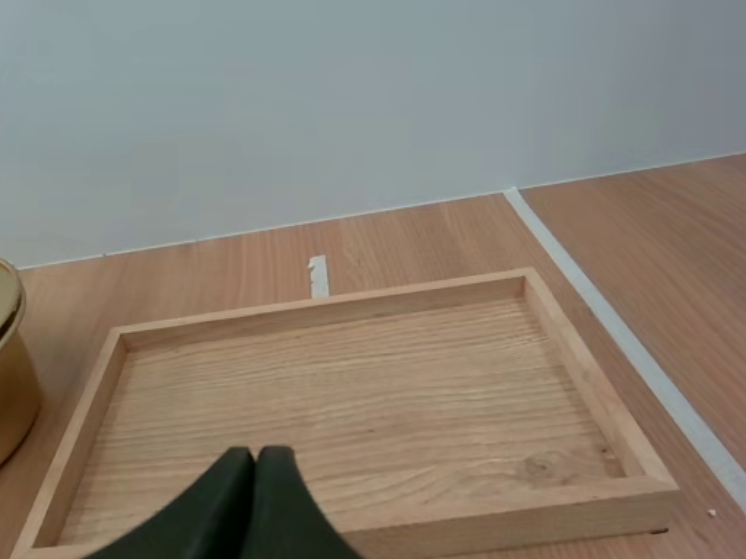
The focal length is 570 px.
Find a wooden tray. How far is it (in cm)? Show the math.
Position in the image: (450, 415)
Opposite edges: (51, 465), (618, 396)
Size in pixels = sqrt((618 - 51)^2 + (465 - 396)^2) = 571 px
True size: about 26.1 cm
Depth = focal length * true size / size in pixels = 570 * 26.1 / 571 = 26.1 cm
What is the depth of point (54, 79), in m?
0.400
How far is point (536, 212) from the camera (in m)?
0.437
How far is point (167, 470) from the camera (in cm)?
27.1
